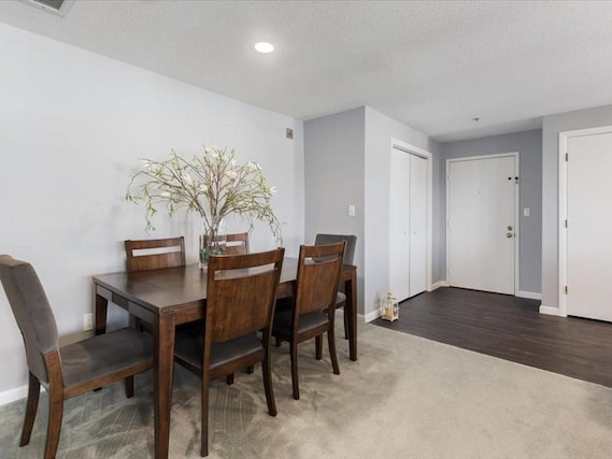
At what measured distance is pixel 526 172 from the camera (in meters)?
4.43

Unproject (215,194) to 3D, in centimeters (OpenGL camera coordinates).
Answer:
(-70, 27, -268)

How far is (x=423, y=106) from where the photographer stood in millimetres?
3483

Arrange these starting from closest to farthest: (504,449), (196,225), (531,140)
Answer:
(504,449) → (196,225) → (531,140)

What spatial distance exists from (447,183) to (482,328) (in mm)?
2531

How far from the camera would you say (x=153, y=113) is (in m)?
2.76

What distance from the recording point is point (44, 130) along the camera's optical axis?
7.35ft

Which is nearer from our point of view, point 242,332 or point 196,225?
point 242,332

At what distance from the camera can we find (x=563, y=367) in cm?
244

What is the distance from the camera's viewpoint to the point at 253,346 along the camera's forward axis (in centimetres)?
184

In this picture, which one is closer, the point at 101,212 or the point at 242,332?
the point at 242,332

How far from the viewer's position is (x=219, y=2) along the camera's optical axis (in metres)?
1.83

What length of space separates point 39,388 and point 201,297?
901 millimetres

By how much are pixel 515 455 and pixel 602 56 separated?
2.64 metres

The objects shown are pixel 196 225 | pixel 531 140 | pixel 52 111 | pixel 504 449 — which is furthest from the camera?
pixel 531 140

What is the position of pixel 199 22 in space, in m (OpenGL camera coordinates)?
(-0.61, 1.20, -2.01)

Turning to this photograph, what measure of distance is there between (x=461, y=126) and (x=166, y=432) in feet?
14.1

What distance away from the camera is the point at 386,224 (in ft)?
12.5

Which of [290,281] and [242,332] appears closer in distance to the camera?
[242,332]

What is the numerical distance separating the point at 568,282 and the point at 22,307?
182 inches

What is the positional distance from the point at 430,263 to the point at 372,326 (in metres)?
1.97

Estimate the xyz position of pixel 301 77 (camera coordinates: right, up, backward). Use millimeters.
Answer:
(-32, 1233, -2786)

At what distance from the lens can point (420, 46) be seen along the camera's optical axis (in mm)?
2237
